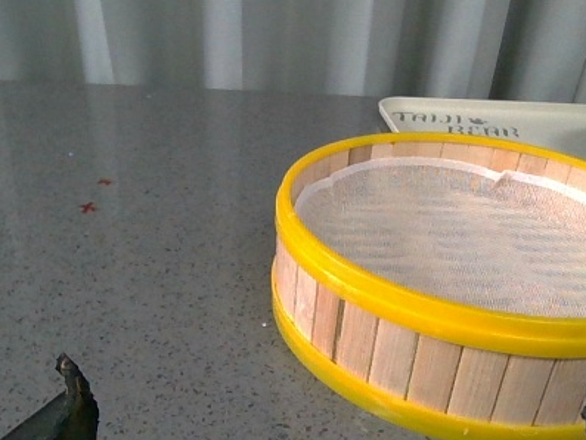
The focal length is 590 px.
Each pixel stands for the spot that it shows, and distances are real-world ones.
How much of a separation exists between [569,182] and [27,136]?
478 millimetres

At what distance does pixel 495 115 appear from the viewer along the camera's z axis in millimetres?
711

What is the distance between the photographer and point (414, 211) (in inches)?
15.35

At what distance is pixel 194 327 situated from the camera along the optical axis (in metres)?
0.31

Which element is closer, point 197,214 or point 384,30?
point 197,214

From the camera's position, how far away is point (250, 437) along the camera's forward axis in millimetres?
243

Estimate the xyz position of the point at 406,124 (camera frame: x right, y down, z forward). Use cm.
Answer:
(12.6, -10.4, 66.8)

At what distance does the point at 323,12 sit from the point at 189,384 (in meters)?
0.56

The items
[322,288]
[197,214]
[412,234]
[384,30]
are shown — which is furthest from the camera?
[384,30]

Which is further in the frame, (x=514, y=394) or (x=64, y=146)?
(x=64, y=146)

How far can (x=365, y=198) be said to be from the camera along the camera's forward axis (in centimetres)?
39.6

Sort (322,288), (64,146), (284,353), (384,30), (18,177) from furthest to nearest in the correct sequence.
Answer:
1. (384,30)
2. (64,146)
3. (18,177)
4. (284,353)
5. (322,288)

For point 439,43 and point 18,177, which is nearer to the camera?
point 18,177

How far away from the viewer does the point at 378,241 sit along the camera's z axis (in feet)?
1.16

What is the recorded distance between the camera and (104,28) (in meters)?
0.70

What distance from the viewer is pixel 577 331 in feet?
0.72

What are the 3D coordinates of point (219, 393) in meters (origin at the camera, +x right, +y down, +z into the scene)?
(-0.034, 0.080, 0.266)

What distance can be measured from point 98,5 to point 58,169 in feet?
0.90

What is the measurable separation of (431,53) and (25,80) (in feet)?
1.67

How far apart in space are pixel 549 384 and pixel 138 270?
239 mm

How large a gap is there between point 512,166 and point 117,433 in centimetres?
30.7

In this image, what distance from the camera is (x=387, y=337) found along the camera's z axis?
0.788 ft

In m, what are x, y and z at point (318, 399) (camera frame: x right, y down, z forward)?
(0.012, 0.083, 0.267)
